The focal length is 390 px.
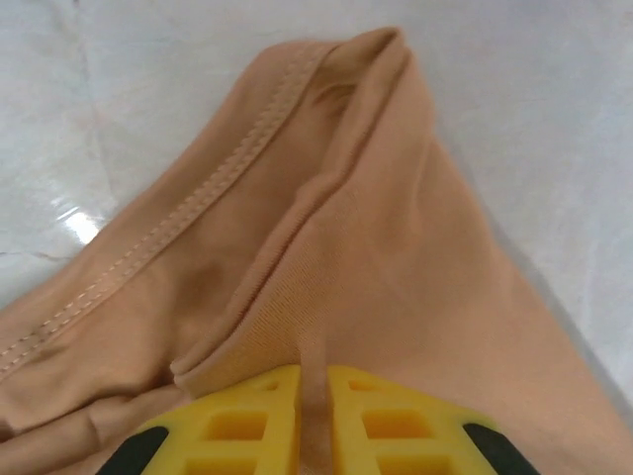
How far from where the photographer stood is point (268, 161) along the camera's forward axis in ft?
0.301

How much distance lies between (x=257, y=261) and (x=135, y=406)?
1.88 inches

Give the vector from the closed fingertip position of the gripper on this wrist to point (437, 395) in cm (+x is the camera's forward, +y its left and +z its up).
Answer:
(1.5, -3.5, -0.8)

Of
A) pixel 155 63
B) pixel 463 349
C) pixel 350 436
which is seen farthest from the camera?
pixel 463 349

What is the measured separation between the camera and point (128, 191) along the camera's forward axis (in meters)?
0.092

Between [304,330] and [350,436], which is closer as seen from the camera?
[350,436]

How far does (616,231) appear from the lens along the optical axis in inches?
4.25

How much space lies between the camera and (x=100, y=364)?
0.093m

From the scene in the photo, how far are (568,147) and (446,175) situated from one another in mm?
35

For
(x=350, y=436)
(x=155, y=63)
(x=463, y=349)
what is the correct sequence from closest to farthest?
(x=350, y=436) → (x=155, y=63) → (x=463, y=349)

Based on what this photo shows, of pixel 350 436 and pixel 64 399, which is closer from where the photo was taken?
pixel 350 436

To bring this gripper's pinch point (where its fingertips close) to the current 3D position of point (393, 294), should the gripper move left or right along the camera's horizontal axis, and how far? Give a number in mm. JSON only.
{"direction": "right", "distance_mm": 20}

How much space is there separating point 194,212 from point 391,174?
47 mm

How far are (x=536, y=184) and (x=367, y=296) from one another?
0.054 m

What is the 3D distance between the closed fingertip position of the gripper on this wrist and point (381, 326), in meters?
0.023

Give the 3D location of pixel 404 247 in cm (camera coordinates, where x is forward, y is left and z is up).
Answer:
(9.7, -2.3, -0.2)

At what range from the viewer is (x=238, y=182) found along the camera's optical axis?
92 millimetres

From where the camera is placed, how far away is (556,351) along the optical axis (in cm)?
11.3

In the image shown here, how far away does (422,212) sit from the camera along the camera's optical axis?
0.317 ft

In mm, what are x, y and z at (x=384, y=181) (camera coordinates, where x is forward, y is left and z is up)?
(90, -17, 13)

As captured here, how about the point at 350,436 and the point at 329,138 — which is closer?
the point at 350,436

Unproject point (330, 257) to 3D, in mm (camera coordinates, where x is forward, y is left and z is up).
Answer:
(90, -5, -4)

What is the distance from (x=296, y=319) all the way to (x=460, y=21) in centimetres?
7.9

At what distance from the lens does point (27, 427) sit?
3.68 inches

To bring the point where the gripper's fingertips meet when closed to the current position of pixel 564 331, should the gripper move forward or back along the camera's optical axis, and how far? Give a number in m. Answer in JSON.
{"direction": "forward", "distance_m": 0.022}

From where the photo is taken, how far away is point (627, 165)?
10.3 cm

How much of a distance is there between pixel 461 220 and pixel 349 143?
0.117 ft
